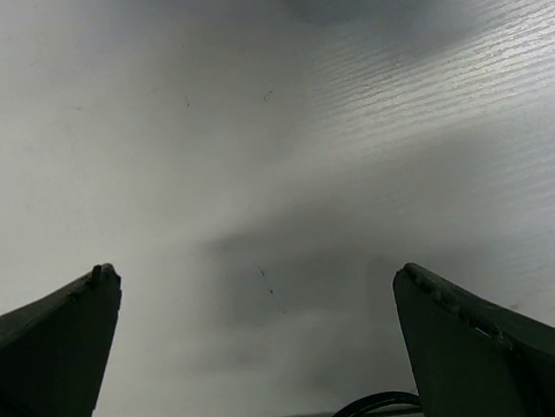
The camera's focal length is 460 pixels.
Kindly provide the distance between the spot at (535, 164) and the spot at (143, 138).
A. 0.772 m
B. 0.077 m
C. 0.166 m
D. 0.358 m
C.
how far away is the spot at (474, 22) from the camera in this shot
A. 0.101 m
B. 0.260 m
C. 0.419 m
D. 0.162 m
D.
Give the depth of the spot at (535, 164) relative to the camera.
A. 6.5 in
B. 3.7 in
A.
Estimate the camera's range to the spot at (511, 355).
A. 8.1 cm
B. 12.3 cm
A.
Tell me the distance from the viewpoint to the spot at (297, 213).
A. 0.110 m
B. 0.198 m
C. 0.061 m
B.
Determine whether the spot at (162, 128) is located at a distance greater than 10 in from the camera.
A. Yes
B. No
B.
